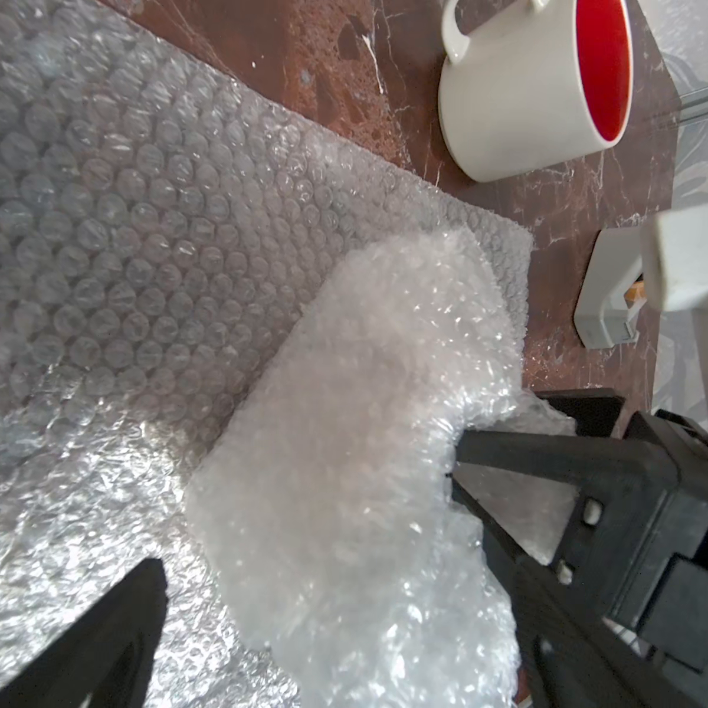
| tool tip to the bubble wrap seen at (x=65, y=227) along axis | 73 mm |
| tool tip to the mug seen at (x=537, y=77) along axis | 171 mm |
| alignment offset from the tool axis to the mug seen at (x=537, y=77) | Right: 101 mm, up: 113 mm |
| side shift to align with the bubble wrap seen at (x=65, y=227) | Left: 90 mm |
